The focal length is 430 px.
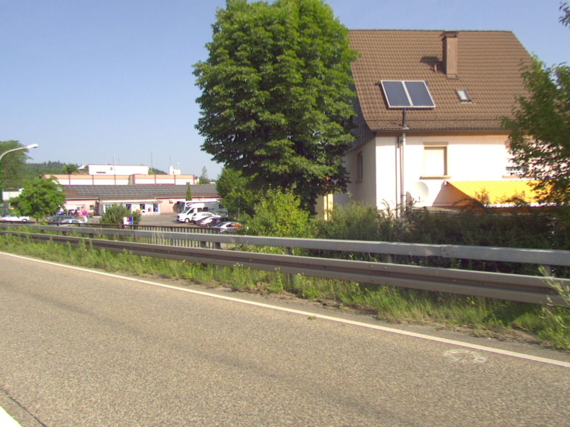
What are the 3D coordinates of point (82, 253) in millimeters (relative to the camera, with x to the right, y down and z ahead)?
(-5660, 1093, 12009)

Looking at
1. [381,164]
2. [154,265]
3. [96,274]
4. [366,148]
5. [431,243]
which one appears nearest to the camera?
[431,243]

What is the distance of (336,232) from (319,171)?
35.0 ft

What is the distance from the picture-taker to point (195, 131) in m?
19.1

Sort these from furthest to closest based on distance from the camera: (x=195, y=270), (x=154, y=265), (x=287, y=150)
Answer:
(x=287, y=150), (x=154, y=265), (x=195, y=270)

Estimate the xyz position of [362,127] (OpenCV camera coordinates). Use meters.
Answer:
(3.59, -3.86, 19.59)

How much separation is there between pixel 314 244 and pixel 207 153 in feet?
32.8

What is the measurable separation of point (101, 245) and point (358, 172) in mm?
12922

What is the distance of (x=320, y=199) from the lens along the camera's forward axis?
19.6m

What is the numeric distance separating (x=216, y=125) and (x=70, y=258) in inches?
307

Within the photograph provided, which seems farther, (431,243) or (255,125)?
(255,125)

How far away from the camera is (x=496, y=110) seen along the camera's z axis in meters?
19.3

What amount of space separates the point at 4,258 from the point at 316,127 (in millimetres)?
12467

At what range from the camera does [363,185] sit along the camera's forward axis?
786 inches

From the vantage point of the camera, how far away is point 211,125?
17760 mm

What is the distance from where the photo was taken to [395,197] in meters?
17.7

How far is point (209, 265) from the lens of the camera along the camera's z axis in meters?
8.46

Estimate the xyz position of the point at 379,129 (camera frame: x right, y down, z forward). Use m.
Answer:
(3.96, -3.42, 17.75)

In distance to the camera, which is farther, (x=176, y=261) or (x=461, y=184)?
(x=461, y=184)

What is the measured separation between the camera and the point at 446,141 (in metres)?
17.6

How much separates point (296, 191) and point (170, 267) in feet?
34.2

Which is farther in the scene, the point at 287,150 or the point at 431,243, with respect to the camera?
the point at 287,150

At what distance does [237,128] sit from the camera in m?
18.1
